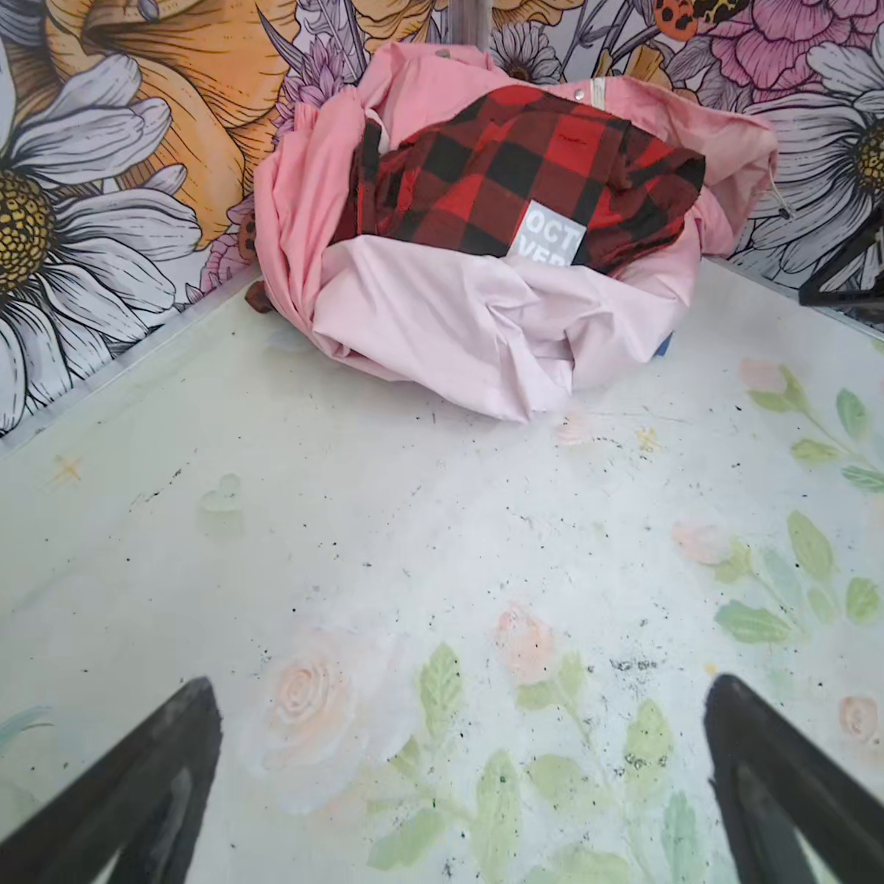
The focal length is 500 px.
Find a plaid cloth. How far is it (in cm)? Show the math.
Location: (529, 145)
Edges: (355, 154), (697, 195)
Size in pixels = sqrt((697 - 355)^2 + (195 - 154)^2) = 344 px
Actual size: about 29.9 cm
Depth = focal length * actual size / size in pixels = 500 * 29.9 / 344 = 43.5 cm
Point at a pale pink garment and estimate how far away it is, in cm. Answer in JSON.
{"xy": [509, 333], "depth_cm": 37.8}
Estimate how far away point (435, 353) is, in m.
0.378
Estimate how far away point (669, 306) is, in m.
0.398
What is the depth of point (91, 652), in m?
0.338
